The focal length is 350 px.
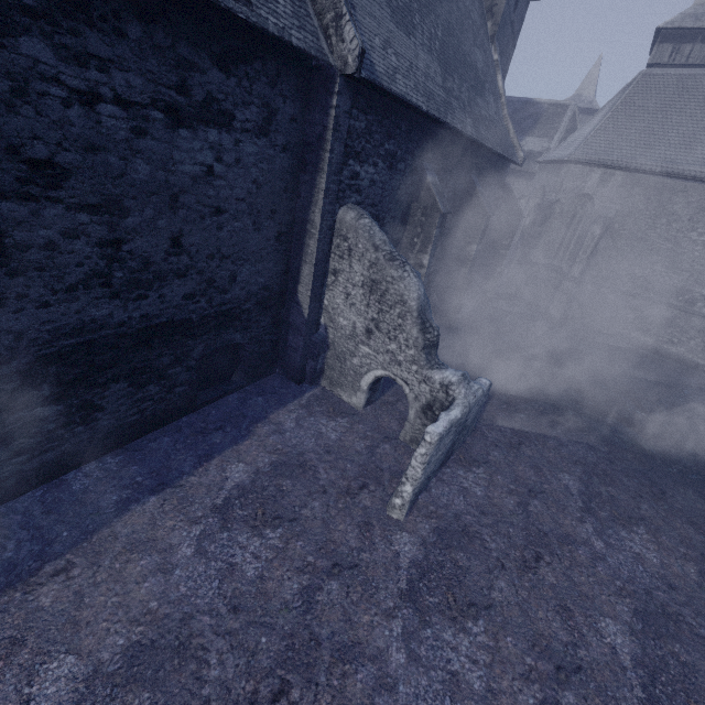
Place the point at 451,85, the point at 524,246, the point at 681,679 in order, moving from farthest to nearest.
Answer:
the point at 524,246 → the point at 451,85 → the point at 681,679

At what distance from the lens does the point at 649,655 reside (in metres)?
5.20

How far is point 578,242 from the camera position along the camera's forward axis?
18.7m

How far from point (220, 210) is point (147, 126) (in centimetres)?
164

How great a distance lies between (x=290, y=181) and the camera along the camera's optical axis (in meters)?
7.41

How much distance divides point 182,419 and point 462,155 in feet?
38.9

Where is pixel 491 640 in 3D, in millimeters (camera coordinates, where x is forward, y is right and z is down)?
(5000, 1977, 4086)

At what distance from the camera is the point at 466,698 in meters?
4.38

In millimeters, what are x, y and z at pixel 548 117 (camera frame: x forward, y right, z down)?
(24094, 13365, -16075)

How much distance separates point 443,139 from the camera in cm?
1049

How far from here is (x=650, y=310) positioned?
17.1m

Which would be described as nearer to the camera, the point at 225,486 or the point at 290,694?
the point at 290,694

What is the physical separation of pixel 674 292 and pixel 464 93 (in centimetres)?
1360

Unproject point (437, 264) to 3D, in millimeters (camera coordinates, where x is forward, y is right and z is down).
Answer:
(14375, 3481, -3571)

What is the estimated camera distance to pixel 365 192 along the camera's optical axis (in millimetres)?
8484

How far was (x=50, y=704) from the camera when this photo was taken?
3707mm

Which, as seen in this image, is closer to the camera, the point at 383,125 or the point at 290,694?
the point at 290,694

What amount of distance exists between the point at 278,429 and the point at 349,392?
2.14 m

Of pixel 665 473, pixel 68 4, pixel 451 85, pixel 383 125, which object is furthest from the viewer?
pixel 451 85

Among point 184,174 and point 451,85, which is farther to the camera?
point 451,85

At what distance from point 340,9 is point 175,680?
9.98 metres

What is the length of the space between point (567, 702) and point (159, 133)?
9460 millimetres

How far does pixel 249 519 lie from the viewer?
234 inches
